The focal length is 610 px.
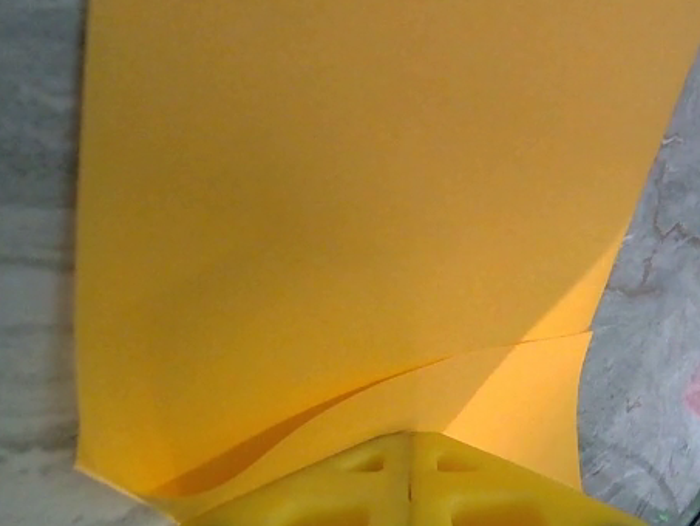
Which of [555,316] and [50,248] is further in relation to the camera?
[555,316]

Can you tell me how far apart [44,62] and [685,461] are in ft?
0.989

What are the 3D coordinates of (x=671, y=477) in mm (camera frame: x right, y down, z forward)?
(140, 93, 256)

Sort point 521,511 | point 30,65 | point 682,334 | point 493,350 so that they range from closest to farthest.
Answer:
point 30,65, point 521,511, point 493,350, point 682,334

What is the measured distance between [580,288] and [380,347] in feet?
0.176

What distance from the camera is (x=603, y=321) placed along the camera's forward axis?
13.3 cm

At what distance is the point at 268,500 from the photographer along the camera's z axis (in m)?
0.072

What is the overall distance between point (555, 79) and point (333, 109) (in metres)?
0.041

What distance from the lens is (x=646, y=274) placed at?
142 mm

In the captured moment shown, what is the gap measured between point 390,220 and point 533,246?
36 mm

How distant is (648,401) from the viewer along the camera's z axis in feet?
0.606

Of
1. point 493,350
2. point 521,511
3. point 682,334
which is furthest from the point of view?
point 682,334

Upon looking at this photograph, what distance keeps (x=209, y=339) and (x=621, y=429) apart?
0.153 m

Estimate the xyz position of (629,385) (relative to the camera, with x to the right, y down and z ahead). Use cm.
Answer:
(7.8, 3.4, 16.5)

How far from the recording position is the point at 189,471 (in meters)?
0.067

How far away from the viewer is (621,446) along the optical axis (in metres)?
0.181

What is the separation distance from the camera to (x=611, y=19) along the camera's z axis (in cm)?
8.9

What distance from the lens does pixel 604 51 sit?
92 mm

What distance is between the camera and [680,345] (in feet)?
0.619

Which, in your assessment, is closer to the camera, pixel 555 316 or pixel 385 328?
pixel 385 328

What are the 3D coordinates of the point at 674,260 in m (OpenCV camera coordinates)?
(0.085, -0.001, 0.152)

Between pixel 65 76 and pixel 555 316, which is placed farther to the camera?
pixel 555 316
